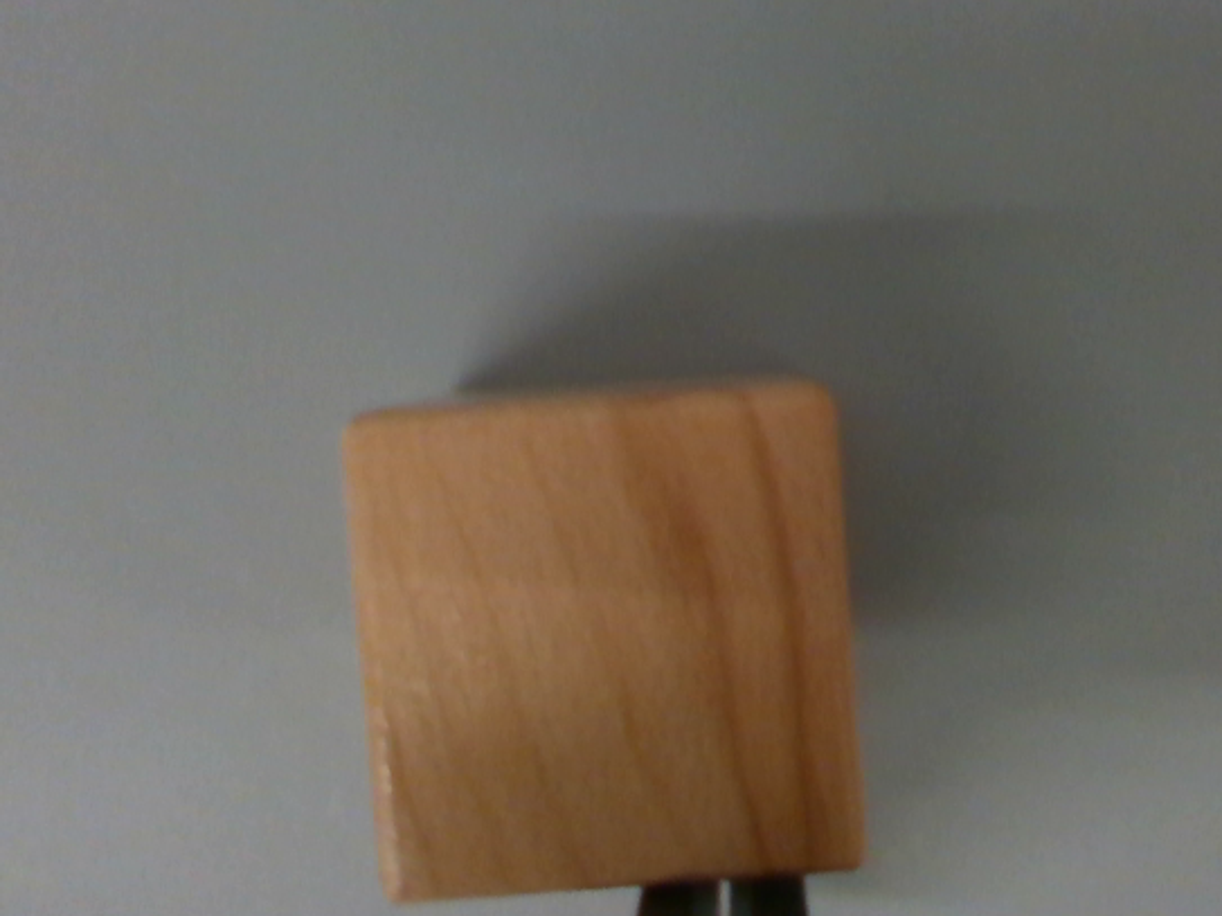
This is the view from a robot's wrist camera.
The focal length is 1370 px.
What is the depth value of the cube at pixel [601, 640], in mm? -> Approx. 121 mm
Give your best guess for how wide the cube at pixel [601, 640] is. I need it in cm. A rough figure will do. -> Approx. 4 cm
